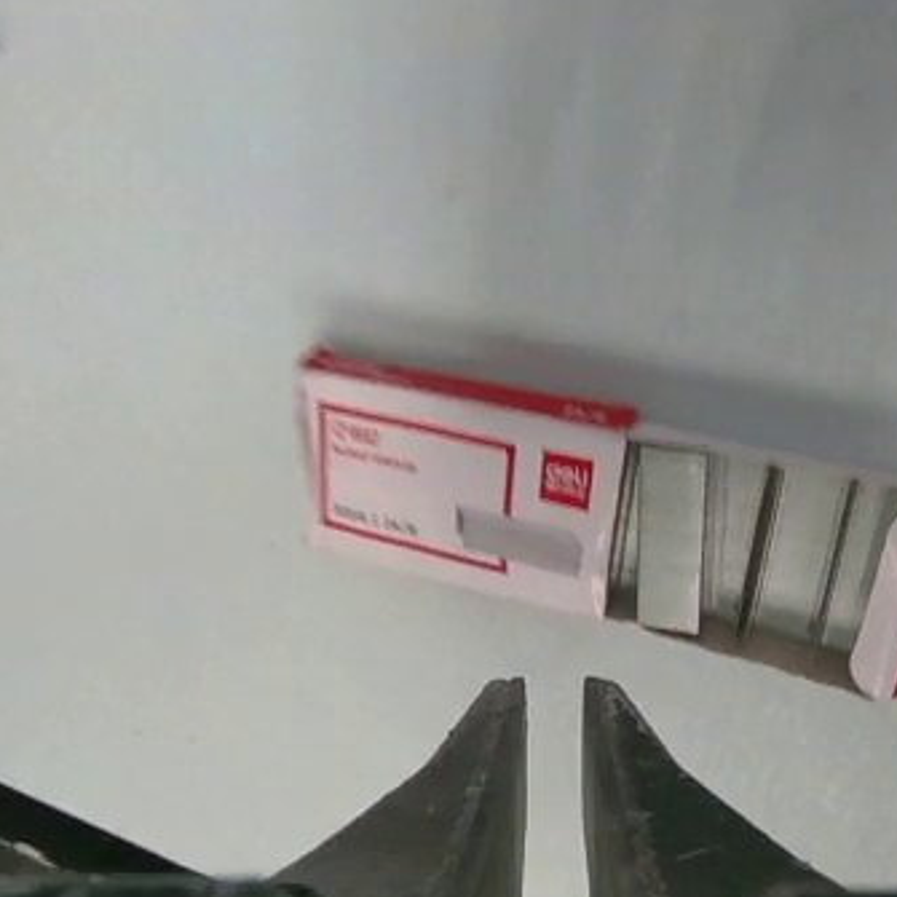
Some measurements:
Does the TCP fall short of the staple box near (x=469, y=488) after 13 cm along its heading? No.
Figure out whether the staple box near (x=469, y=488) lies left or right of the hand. left
